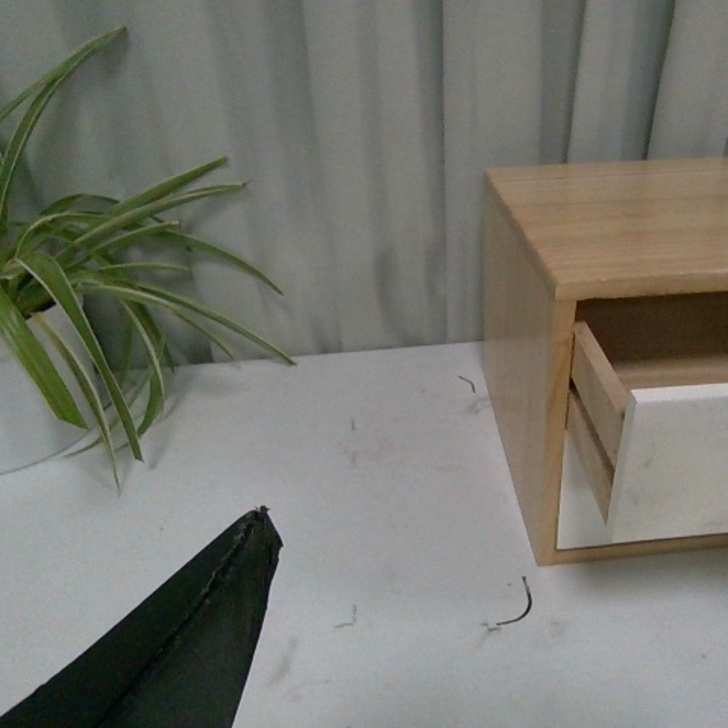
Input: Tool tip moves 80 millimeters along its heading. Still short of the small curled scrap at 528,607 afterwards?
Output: yep
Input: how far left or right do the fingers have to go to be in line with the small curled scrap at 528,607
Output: right: 4.3 centimeters
